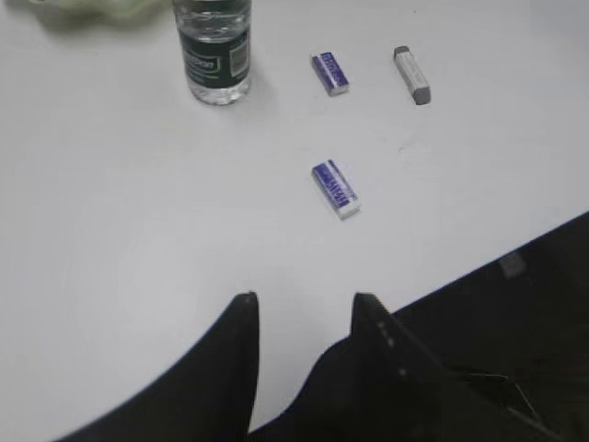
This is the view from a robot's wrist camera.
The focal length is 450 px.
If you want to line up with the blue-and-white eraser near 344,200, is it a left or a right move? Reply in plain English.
Relative to the end effector, the blue-and-white eraser near 344,200 falls on the right.

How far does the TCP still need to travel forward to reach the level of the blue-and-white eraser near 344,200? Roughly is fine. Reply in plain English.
Along the gripper's pointing direction, the blue-and-white eraser near 344,200 lies ahead of the fingertips by 25 cm.

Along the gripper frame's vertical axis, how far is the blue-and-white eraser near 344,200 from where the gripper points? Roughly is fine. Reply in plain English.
The up/down offset of the blue-and-white eraser near 344,200 from the tool axis, in gripper coordinates, is 6 cm down.

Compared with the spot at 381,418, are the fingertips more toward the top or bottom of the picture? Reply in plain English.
The fingertips are nearer the top of the picture than the spot at 381,418.

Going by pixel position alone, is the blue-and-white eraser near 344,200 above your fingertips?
Yes.

